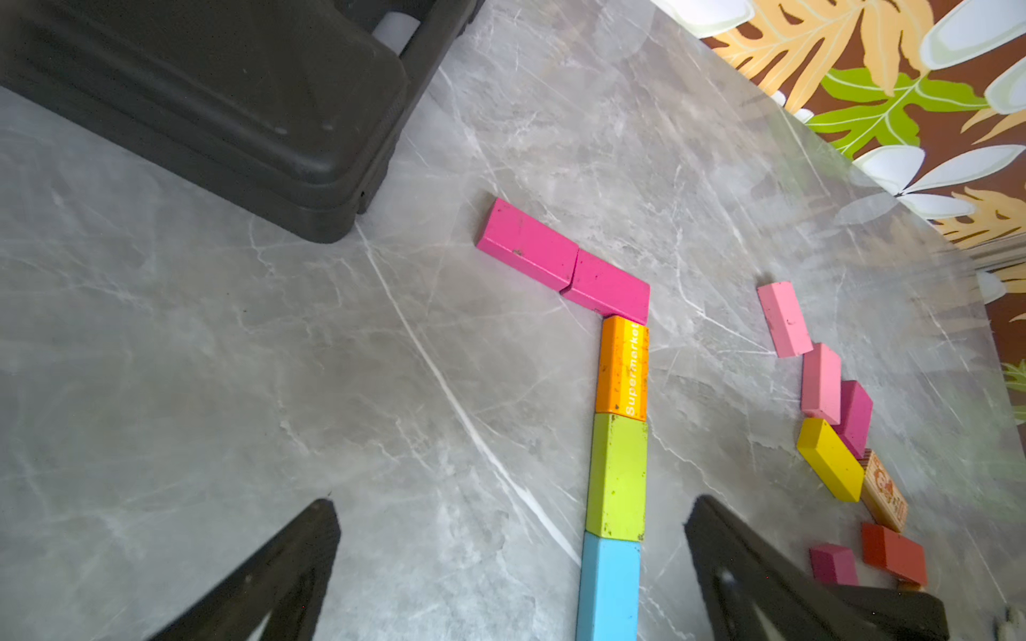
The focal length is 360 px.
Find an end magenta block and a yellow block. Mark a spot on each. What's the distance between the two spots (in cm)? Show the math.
End magenta block: pixel (536, 250), depth ≈ 21.5 cm
Yellow block: pixel (831, 459), depth ≈ 28.6 cm
Gap in the image plane ≈ 28.1 cm
Depth gap = 28.6 - 21.5 = 7.1 cm
Total distance = √(gap in the image plane² + depth gap²) = √(28.1² + 7.1²) = 29.0 cm
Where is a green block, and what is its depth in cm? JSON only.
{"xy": [614, 519], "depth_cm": 19.6}
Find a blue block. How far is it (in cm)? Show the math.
Position in the image: (611, 559)
Edges: (580, 586), (639, 589)
Size in the image = √((639 - 580)² + (589 - 586)²) = 59 px
Physical size ≈ 3.2 cm
Depth = focal length · physical size / size in the image = 360 · 3.2 / 59 = 19.5 cm
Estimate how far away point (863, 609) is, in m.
0.187
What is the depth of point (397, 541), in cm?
16.4
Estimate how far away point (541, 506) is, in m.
0.196
